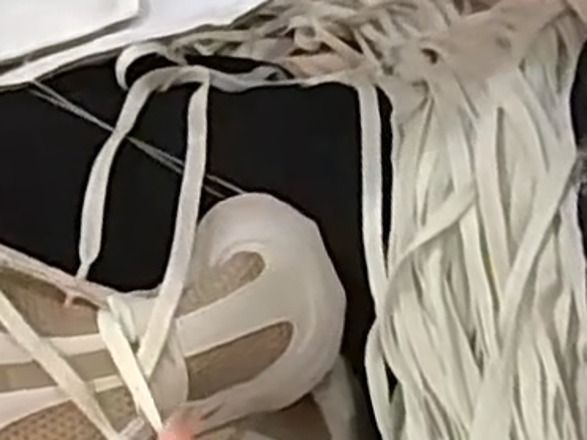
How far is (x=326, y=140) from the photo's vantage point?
0.50 meters

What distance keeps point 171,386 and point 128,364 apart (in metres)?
0.02

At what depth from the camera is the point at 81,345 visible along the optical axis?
0.39 meters

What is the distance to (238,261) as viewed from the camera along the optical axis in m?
0.41

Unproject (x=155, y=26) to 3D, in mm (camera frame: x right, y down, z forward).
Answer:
(-73, -102, 540)

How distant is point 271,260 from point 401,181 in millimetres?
73

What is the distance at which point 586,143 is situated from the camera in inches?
15.81

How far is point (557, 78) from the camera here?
0.45 meters

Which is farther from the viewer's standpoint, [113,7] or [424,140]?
[113,7]

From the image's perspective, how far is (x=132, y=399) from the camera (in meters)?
0.39

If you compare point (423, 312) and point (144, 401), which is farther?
point (423, 312)

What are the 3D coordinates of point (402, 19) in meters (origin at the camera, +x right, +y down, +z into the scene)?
(0.075, -0.140, 0.735)

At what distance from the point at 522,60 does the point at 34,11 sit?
0.26m

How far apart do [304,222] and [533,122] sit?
10.0 cm

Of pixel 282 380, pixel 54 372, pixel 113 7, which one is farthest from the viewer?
pixel 113 7

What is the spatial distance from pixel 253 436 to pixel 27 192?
0.16m

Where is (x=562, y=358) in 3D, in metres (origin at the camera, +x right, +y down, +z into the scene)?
(0.101, 0.052, 0.397)

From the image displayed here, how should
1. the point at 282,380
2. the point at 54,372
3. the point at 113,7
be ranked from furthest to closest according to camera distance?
the point at 113,7
the point at 282,380
the point at 54,372

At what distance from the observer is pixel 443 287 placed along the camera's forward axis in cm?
42.9

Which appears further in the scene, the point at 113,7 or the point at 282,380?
the point at 113,7

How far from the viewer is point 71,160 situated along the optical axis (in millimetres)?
480

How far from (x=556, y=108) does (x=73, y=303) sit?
0.21 metres

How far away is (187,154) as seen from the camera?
0.44 metres
